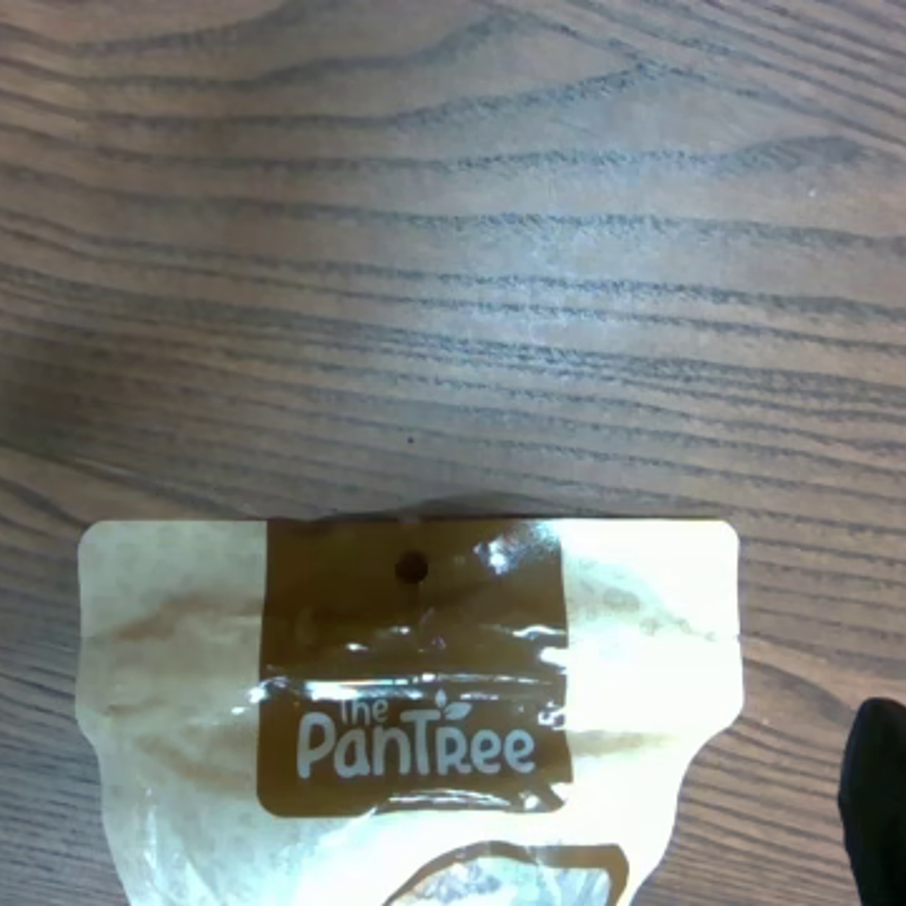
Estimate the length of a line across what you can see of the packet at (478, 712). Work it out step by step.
Physical size: about 16.7 cm
Endpoints: (79, 712), (738, 712)
Size in pixels = 738 - 79 = 659 px
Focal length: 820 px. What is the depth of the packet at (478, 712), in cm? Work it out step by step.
Depth = focal length * physical size / size in pixels = 820 * 16.7 / 659 = 20.8 cm
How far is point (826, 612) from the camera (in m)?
0.207
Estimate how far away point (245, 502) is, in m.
0.192
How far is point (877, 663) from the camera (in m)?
0.211
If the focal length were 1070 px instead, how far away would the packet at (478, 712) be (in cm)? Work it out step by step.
Depth = focal length * physical size / size in pixels = 1070 * 16.7 / 659 = 27.1 cm
